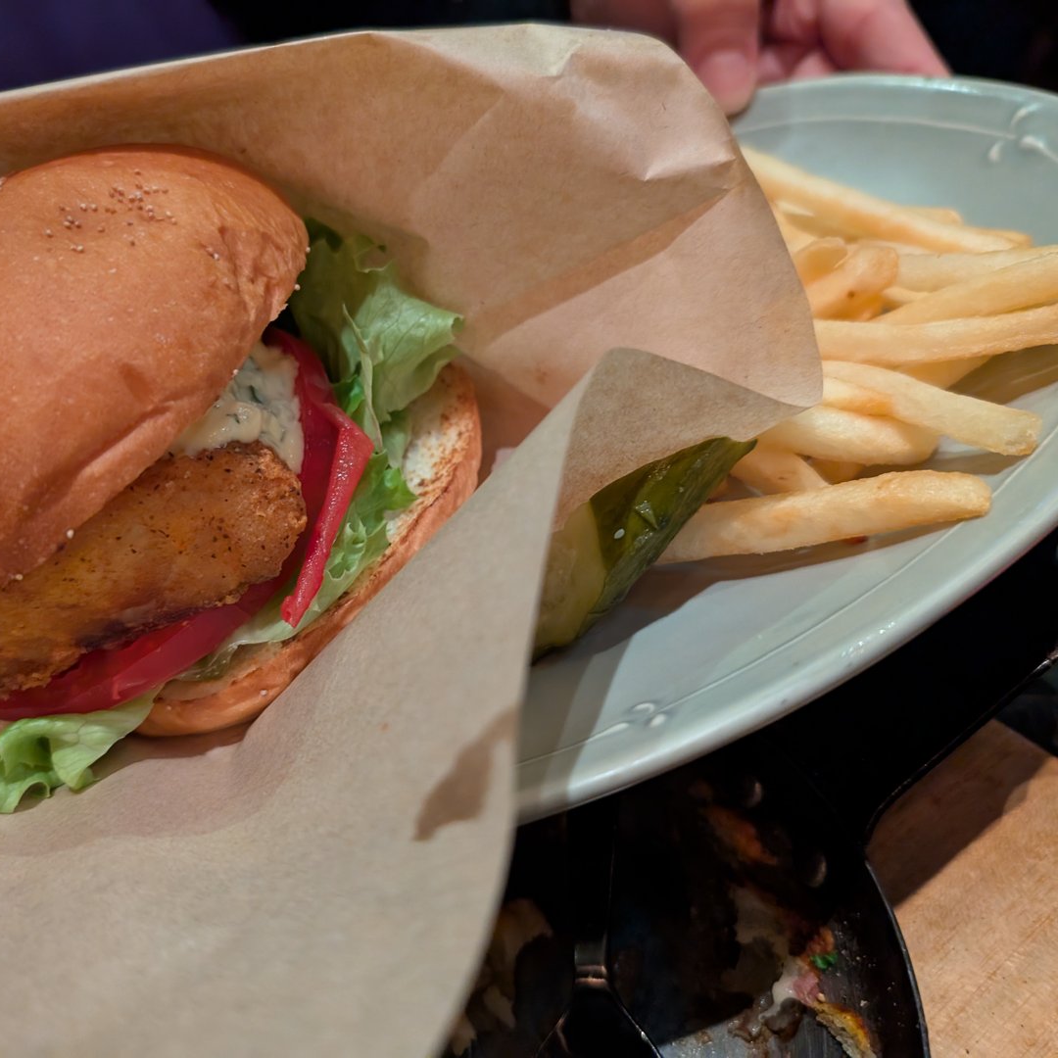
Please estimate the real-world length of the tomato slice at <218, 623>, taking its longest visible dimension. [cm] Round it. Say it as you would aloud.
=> Eight centimetres
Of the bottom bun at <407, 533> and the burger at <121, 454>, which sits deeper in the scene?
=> The bottom bun
